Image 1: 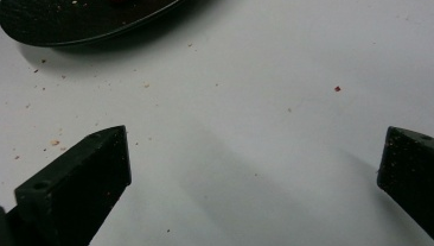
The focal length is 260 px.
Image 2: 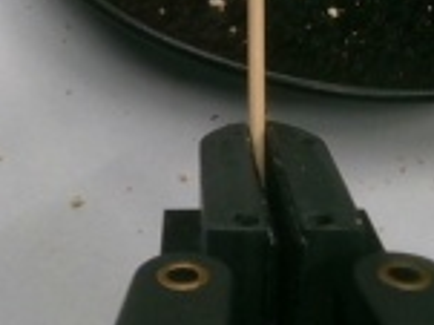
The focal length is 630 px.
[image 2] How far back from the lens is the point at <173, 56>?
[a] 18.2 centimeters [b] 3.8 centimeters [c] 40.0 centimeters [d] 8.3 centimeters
[a] 18.2 centimeters
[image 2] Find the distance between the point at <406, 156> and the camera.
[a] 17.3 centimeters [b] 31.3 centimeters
[a] 17.3 centimeters
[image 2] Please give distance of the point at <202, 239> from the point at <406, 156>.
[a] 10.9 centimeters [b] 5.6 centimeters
[a] 10.9 centimeters
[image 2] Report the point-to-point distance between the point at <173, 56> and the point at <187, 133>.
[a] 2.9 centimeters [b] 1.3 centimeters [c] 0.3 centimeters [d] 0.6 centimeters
[a] 2.9 centimeters
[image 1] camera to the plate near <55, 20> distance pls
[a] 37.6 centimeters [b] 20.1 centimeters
[b] 20.1 centimeters
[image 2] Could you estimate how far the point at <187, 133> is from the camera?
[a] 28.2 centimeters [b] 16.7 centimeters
[b] 16.7 centimeters
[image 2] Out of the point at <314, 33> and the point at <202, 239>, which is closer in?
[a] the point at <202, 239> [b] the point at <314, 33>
[a] the point at <202, 239>
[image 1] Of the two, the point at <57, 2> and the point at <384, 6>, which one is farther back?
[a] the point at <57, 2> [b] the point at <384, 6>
[a] the point at <57, 2>
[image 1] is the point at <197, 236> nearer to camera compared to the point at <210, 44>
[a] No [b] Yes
[b] Yes
